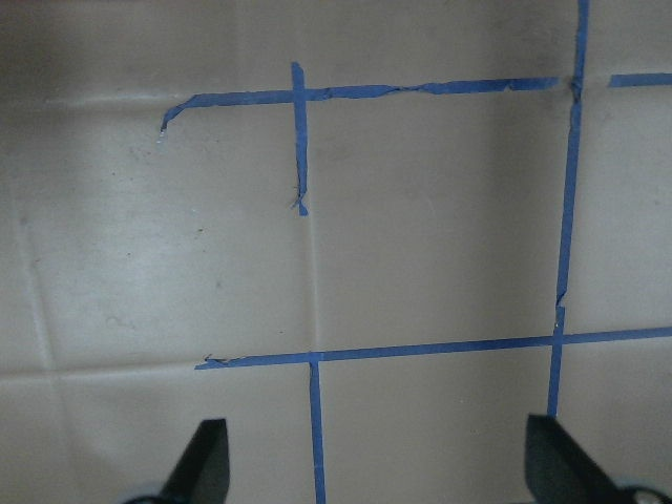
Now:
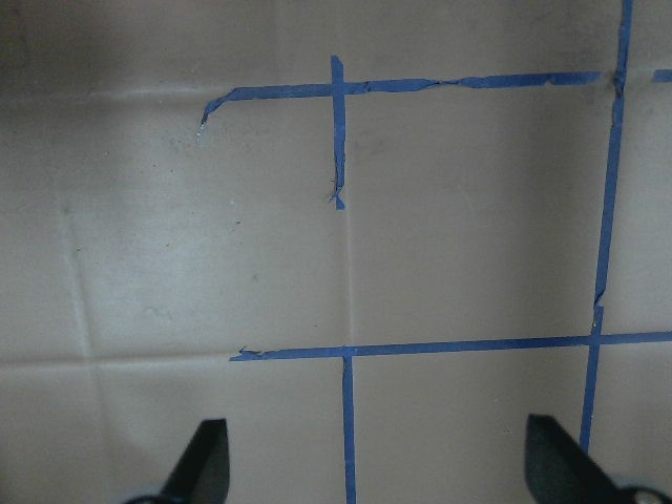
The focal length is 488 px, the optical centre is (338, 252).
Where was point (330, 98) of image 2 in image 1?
[291, 104]
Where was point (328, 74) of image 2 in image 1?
[288, 80]
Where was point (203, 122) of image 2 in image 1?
[162, 129]
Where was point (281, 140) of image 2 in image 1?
[243, 147]
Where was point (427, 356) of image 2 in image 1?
[394, 360]
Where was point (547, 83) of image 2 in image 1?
[506, 88]
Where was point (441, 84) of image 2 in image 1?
[401, 90]
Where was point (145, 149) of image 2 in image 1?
[103, 157]
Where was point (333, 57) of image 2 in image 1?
[293, 63]
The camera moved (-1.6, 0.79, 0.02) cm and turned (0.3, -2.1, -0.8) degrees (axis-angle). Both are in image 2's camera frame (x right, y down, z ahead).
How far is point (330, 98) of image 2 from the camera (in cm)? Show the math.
Match in image 1: (291, 104)
Lens distortion: small
Corrected for the turn = (291, 104) rotated by (-0.3, 2.1, 0.8) degrees = (311, 107)
Parallax in x = 311 - 330 = -19 px
Pixels from centre = 311 - 338 = -27 px
Depth = (focal length * move right - pixels from centre * move ahead) / parallax = (488 * (-1.6) - (-27) * 0.02) / (-19) = (-780.8 - (-0.54)) / (-19) = -780.26 / (-19) = 41.1 cm
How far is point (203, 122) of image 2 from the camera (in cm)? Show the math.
Match in image 1: (162, 129)
Lens distortion: small
Corrected for the turn = (162, 129) rotated by (-0.3, 2.1, 0.8) degrees = (184, 131)
Parallax in x = 184 - 203 = -19 px
Pixels from centre = 184 - 338 = -154 px
Depth = (focal length * move right - pixels from centre * move ahead) / parallax = (488 * (-1.6) - (-154) * 0.02) / (-19) = (-780.8 - (-3.08)) / (-19) = -777.72 / (-19) = 40.9 cm
